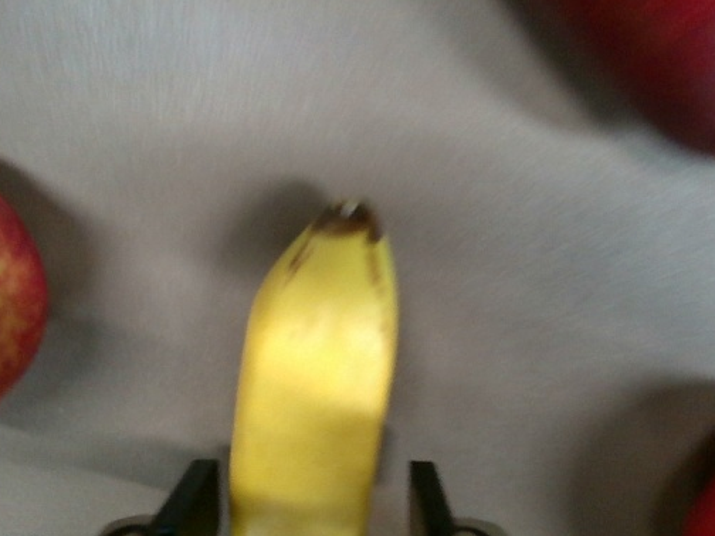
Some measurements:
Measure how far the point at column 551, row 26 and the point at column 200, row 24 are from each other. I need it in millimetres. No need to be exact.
83 mm
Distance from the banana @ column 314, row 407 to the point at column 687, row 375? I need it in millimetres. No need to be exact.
118 mm
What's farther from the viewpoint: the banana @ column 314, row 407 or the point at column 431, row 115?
The point at column 431, row 115
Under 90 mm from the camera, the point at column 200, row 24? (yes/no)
No
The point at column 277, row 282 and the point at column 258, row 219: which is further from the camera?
The point at column 258, row 219
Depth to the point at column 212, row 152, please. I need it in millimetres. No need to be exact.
136 mm
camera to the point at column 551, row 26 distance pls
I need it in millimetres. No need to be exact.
136 mm
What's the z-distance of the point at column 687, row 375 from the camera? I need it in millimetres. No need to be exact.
164 mm
